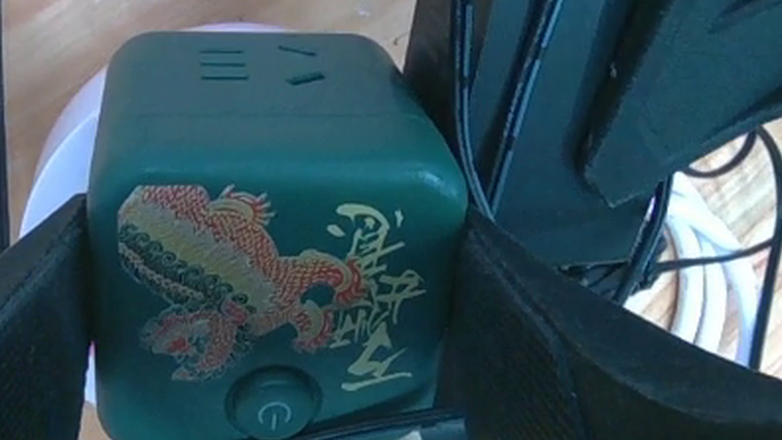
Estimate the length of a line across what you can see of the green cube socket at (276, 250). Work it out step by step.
Real size ≈ 7.2 cm
Edge pixels: (276, 34), (276, 439)
Apparent size = 439 - 34 = 405 px
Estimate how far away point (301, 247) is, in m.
0.13
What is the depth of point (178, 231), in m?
0.13
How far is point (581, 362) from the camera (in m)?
0.08
